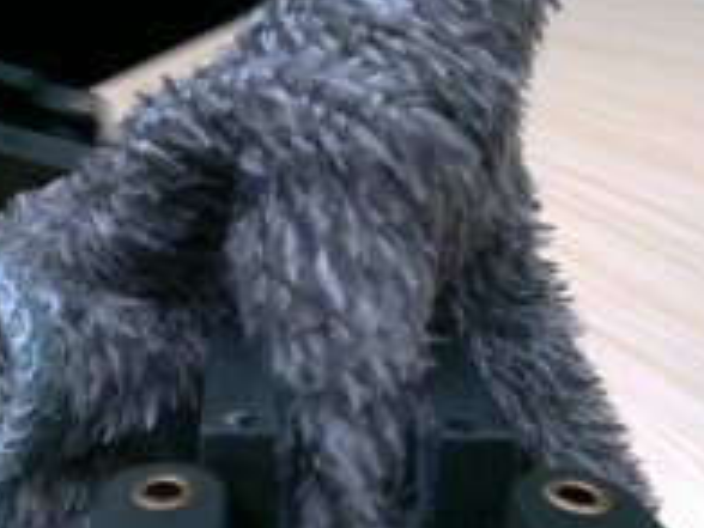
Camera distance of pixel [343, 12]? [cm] 9.1
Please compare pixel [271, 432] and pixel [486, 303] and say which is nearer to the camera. pixel [271, 432]
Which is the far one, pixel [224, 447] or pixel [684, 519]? pixel [684, 519]
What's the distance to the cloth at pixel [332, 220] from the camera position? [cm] 8.3
